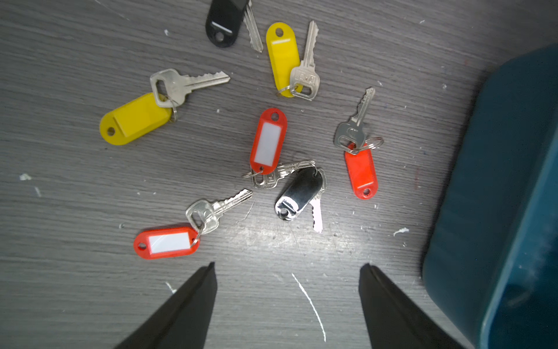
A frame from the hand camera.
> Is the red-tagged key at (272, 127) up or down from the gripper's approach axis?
up
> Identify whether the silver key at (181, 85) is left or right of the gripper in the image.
left
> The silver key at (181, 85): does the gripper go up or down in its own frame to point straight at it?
up
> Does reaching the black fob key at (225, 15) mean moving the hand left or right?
left
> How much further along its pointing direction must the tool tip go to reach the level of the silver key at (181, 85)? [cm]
8.7 centimeters
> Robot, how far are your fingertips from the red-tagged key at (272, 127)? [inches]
3.8 inches
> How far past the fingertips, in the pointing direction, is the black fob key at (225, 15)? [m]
0.103 meters
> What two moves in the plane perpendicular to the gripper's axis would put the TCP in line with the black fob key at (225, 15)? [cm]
left: 4.0 centimeters and up: 11.6 centimeters
